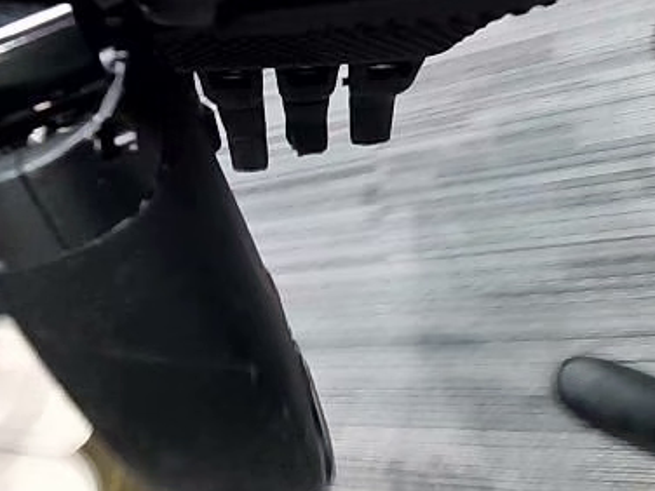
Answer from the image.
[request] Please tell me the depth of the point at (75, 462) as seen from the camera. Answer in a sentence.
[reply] It's 0.393 m away.
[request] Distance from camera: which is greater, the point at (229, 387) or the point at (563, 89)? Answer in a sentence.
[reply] It would be the point at (563, 89).
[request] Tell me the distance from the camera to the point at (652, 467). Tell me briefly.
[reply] Roughly 0.567 m.
